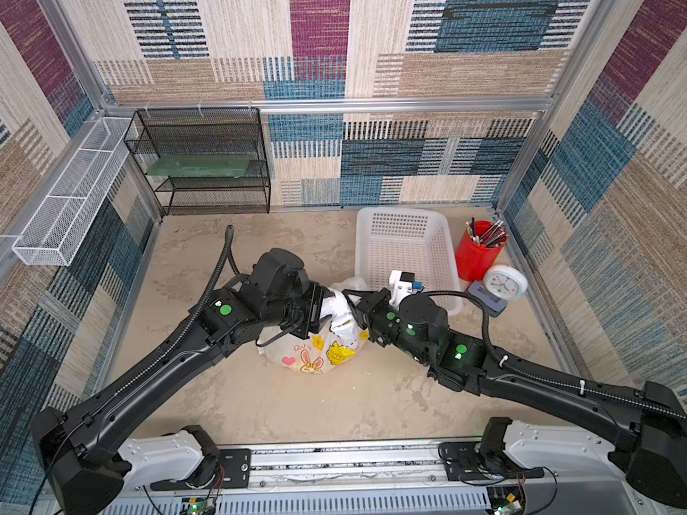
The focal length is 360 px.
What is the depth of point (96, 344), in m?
0.916
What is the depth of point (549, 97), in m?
0.956
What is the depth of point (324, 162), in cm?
113.7
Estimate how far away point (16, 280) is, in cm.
68.4
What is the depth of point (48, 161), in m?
0.772
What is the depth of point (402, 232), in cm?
111.6
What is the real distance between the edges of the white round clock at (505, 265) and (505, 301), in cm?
10.6
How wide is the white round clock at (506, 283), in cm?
10.7
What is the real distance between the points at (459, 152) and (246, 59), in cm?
68.6
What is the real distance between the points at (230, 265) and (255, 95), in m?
0.516
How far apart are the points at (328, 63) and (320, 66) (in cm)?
2.2
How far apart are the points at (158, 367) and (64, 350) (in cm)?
53.9
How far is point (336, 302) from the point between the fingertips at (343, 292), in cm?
5.5
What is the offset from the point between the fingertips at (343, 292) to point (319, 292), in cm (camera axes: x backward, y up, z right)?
10.5, 1.4, -5.0
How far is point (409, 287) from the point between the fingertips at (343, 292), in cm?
13.2
